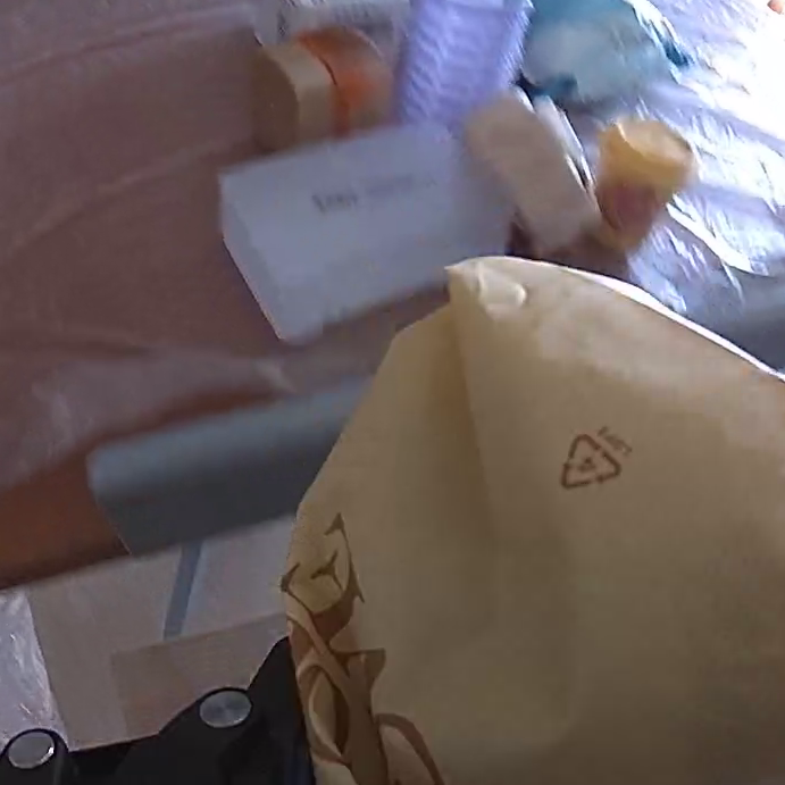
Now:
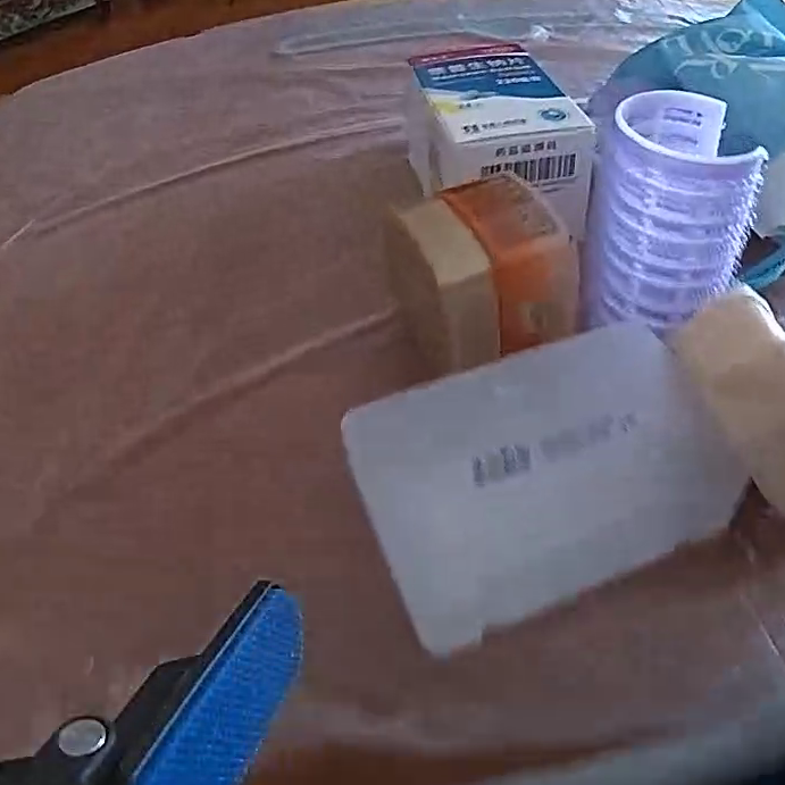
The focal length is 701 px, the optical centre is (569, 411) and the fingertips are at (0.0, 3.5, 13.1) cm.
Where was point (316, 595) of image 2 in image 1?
[194, 311]
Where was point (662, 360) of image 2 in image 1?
[451, 143]
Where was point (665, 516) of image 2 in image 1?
[454, 239]
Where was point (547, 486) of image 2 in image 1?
[370, 214]
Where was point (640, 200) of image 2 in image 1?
[438, 34]
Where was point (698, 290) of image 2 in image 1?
[479, 100]
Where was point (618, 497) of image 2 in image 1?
[420, 224]
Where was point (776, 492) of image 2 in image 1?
[532, 215]
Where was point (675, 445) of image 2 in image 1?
[461, 195]
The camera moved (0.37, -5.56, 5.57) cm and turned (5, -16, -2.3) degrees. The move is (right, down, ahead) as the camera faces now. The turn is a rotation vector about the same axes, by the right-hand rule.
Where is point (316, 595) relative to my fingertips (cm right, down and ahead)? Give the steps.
In image 1: (194, 311)
Lens distortion: too large to triangulate
Depth ≈ 14.7 cm
Right of the camera ≈ -5.7 cm
Down from the camera ≈ 4.2 cm
From the fingertips = (right, down, depth) - fingertips = (-5.7, 4.2, 14.7) - (0.0, 3.5, 13.1) = (-5.7, 0.7, 1.6) cm
Would closing now pinch that exact spot? no
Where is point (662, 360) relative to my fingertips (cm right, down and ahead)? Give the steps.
In image 1: (451, 143)
Lens distortion: too large to triangulate
Depth ≈ 16.1 cm
Right of the camera = (x - centre x) * depth / focal length = (662 - 569) * 16.1 / 701 = 2.1 cm
Down from the camera = (y - centre y) * depth / focal length = (360 - 411) * 16.1 / 701 = -1.2 cm
From the fingertips = (right, down, depth) - fingertips = (2.1, -1.2, 16.1) - (0.0, 3.5, 13.1) = (2.1, -4.7, 3.0) cm
Would closing now pinch that exact spot? no
